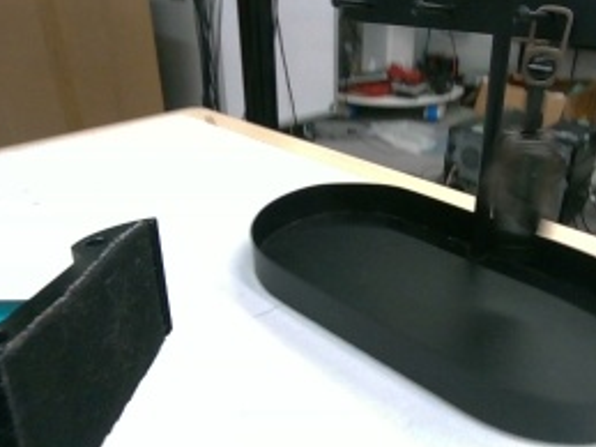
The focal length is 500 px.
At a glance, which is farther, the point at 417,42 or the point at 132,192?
the point at 417,42

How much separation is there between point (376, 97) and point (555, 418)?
2.911m

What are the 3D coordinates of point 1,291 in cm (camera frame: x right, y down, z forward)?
(-21.0, 4.8, 37.7)

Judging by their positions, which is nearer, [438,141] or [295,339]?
[295,339]

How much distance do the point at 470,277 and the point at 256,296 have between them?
6.18 inches

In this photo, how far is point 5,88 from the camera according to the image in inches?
75.92

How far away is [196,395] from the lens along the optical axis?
0.278 m

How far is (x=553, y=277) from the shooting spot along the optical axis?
346 millimetres

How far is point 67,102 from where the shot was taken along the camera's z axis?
6.864 feet

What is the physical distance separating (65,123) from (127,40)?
44.7cm

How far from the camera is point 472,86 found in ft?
11.050

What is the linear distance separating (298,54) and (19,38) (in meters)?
1.342

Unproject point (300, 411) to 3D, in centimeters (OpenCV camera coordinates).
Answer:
(0.2, 9.8, 26.3)

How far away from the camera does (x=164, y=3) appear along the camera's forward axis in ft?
8.623

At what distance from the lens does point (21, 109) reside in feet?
6.504

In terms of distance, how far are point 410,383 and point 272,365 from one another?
0.264 feet

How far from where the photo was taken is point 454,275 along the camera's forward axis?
366 millimetres

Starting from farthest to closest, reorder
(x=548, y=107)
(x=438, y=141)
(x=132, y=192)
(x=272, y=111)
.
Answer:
(x=438, y=141) → (x=548, y=107) → (x=272, y=111) → (x=132, y=192)

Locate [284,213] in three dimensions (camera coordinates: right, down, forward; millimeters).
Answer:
(-11, -9, 432)

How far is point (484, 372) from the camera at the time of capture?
27.8 cm

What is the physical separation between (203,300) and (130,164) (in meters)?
0.306

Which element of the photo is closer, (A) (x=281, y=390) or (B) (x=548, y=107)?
(A) (x=281, y=390)

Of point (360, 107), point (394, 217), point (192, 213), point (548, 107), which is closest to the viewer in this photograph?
point (394, 217)
